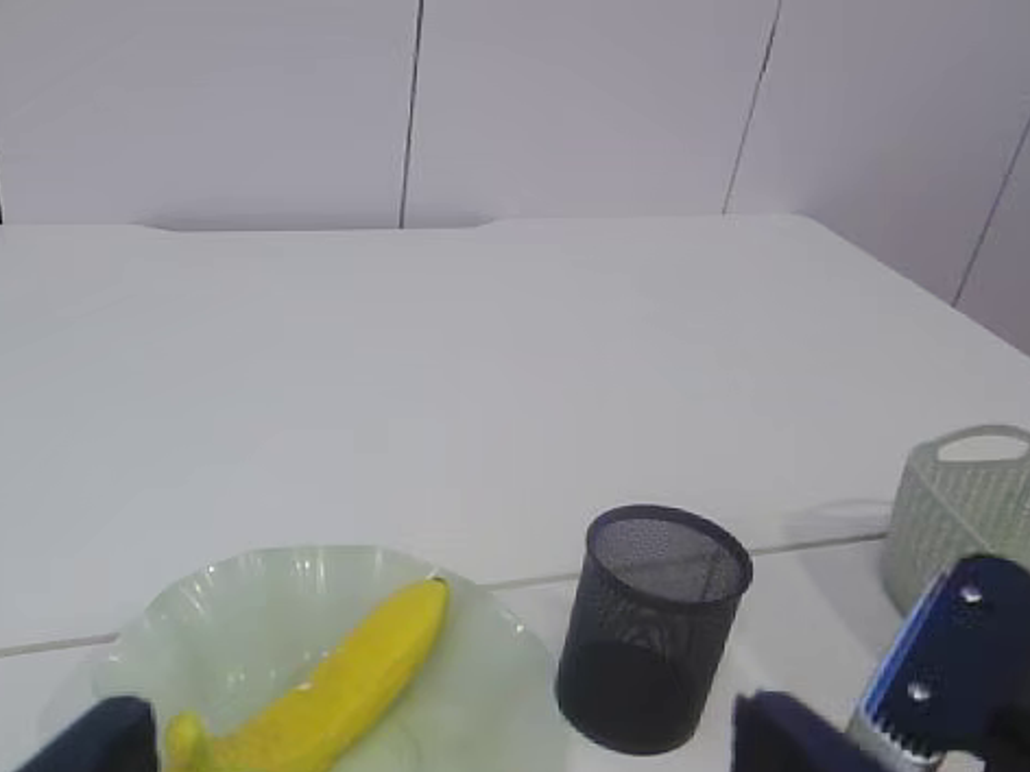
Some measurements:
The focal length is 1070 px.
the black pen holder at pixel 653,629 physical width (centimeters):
7.7
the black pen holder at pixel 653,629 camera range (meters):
0.513
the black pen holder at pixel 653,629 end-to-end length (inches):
5.1
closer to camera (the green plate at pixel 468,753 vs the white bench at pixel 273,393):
green plate
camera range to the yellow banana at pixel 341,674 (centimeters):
52.7
